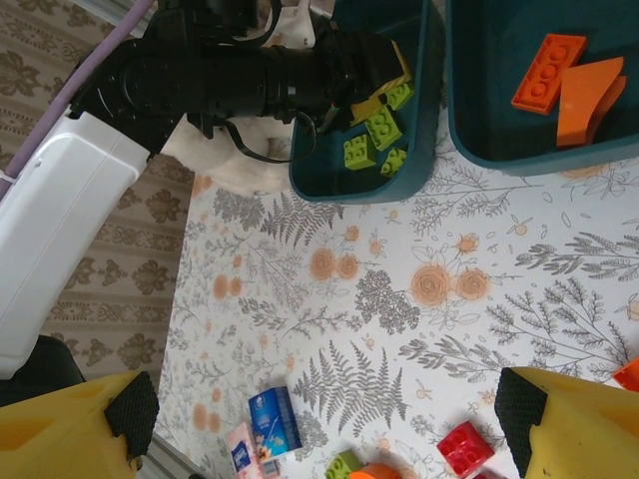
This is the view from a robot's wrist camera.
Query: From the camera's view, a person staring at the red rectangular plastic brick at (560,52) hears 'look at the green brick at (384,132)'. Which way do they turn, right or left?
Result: Left.
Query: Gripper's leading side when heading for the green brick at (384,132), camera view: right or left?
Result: Right.
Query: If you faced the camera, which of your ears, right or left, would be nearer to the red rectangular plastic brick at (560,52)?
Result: Left.
